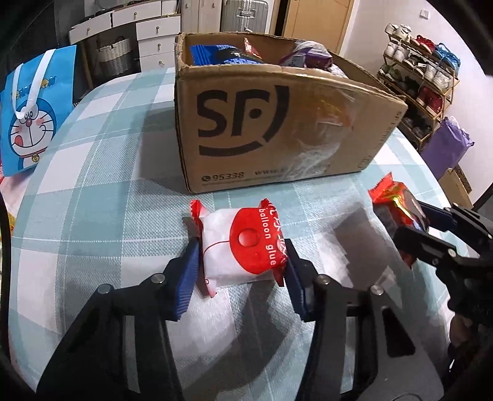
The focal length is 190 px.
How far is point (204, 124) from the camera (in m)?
0.104
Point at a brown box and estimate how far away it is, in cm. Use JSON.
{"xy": [250, 124], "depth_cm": 11.1}
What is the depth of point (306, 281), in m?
0.081
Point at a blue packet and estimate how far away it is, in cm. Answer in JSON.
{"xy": [211, 55], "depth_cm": 11.1}
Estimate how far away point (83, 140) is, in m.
0.195
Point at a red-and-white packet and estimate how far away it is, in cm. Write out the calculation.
Location: (243, 245)
Endpoints: (202, 248), (282, 236)
Size in the image = √((282 − 202)² + (248 − 236)²) = 81 px
Actual size ≈ 5.2 cm
Distance = focal length × actual size ÷ size in the image = 190 × 5.2 ÷ 81 = 12.2 cm
